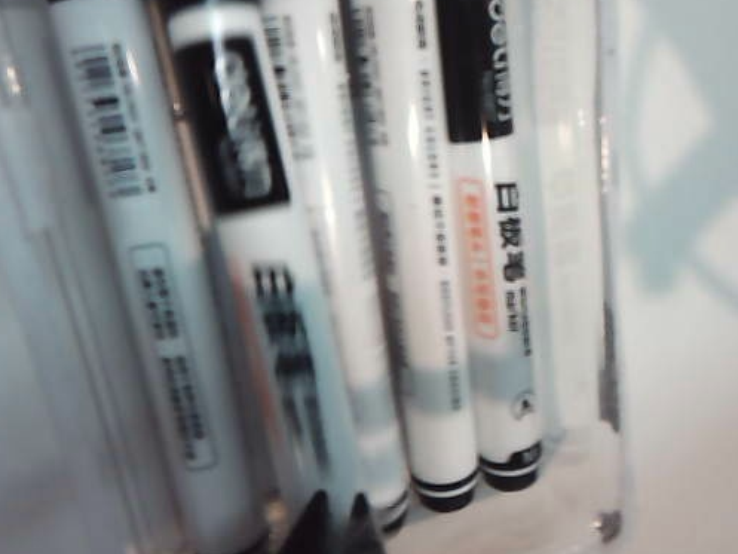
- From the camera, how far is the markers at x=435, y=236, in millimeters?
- It's about 130 mm away.
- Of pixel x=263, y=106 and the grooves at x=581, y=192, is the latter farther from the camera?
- yes
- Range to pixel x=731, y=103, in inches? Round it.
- It's about 6 in away.
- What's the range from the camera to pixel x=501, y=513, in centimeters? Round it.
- About 17 cm from the camera.
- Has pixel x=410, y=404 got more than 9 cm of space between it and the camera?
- yes
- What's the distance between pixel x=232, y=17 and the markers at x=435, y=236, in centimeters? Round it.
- Roughly 6 cm.
